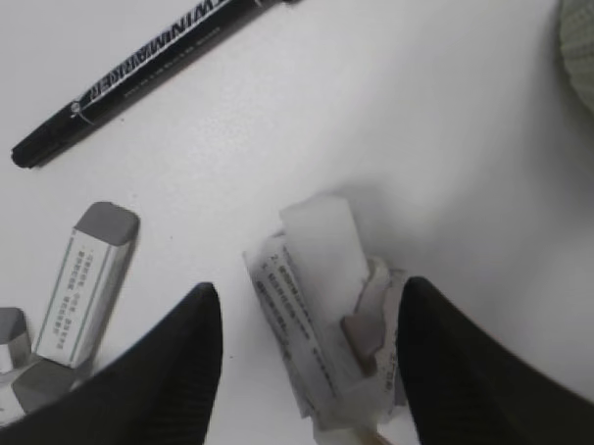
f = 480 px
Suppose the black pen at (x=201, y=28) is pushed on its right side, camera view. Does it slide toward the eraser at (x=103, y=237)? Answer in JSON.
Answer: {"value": "yes"}
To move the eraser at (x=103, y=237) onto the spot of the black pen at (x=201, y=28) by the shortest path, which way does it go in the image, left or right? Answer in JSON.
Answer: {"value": "right"}
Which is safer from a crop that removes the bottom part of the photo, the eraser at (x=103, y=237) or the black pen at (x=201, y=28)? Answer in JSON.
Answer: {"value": "the black pen"}
